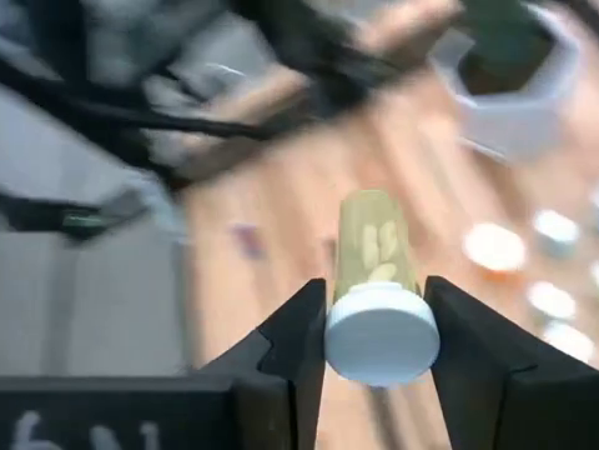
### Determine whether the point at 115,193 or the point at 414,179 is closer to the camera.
The point at 414,179.

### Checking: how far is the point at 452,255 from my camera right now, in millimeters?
About 518 mm.

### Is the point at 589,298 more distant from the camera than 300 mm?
Yep.

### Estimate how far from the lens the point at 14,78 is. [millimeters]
About 563 mm.

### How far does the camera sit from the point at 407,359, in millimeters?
About 86 mm.

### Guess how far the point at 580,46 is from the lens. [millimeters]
About 545 mm.

